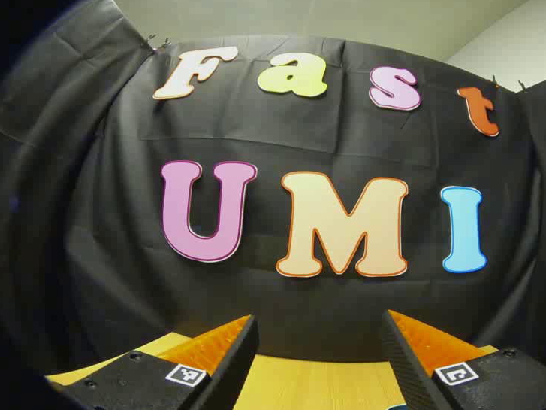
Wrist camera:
more distant: the point at column 440, row 48 or the point at column 466, row 250:
The point at column 440, row 48
estimated 3D distance, the point at column 440, row 48 to the point at column 439, row 268:
97 in
camera-to-point at column 439, row 268 distance:
21 in
camera-to-point at column 354, row 129 distance:
25 in
